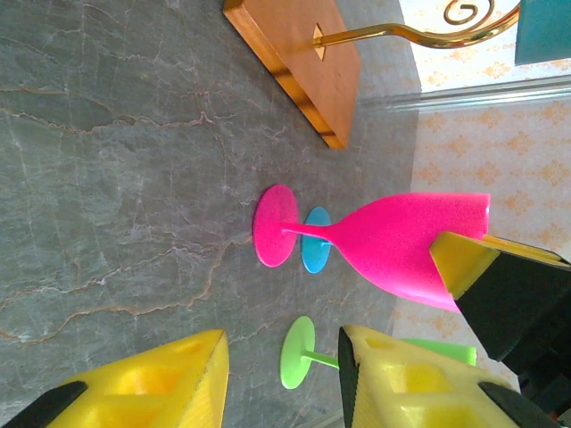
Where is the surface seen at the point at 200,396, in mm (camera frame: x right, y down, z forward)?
(-15, 34, 66)

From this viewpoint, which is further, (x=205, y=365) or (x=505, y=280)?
(x=505, y=280)

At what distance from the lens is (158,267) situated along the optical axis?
0.212 meters

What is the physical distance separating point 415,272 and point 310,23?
0.773ft

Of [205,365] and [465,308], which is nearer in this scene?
[205,365]

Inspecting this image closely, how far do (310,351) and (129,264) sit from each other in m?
0.243

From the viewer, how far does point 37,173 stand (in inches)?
6.02

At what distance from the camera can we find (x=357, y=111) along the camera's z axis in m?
0.492

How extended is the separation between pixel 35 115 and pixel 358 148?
1.360 feet

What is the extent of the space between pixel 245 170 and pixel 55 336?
0.169 m

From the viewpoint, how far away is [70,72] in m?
0.162

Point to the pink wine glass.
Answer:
(401, 242)

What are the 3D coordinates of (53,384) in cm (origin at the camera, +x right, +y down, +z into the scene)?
(-10.7, 8.0, 16.3)

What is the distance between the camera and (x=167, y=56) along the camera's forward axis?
0.209 meters

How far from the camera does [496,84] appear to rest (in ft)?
2.714

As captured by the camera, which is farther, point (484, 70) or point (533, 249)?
point (484, 70)

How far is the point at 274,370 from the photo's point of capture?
0.336m

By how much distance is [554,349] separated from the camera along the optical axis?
0.556 feet
